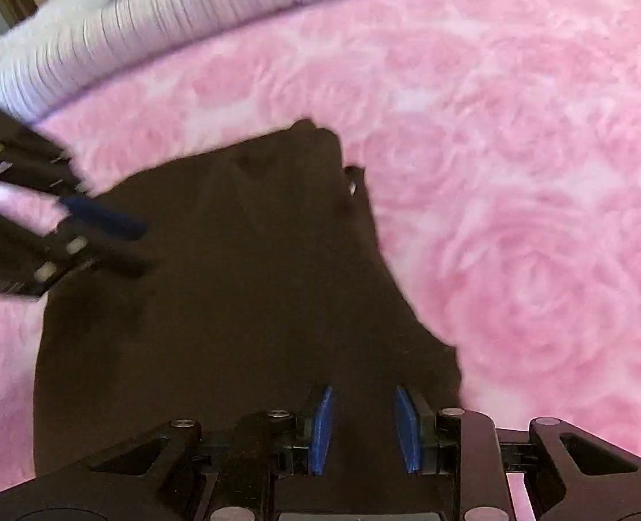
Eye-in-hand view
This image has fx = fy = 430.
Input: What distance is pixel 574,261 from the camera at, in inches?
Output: ~8.4 inches.
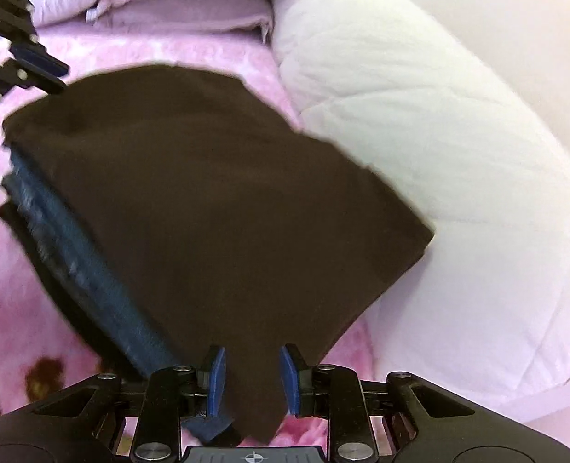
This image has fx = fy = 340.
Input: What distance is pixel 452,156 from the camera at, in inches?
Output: ~13.6 inches.
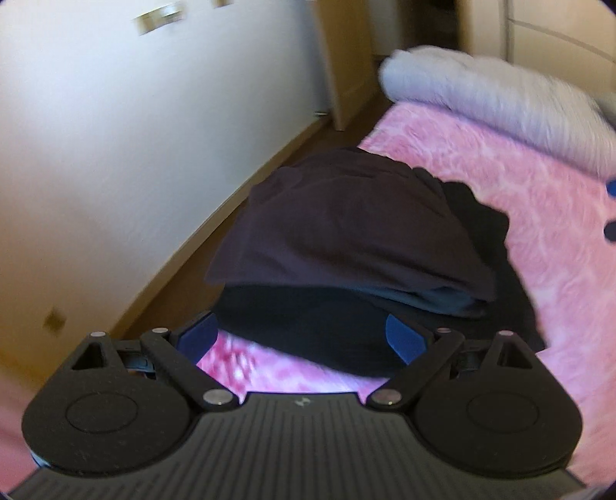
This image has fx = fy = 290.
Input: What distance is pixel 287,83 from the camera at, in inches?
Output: ~57.1 inches.
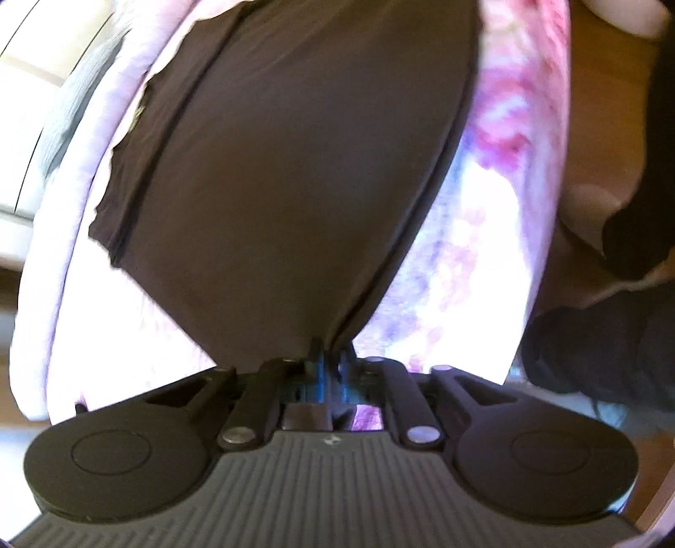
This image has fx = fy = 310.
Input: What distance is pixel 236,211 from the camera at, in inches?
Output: ~10.0 inches.
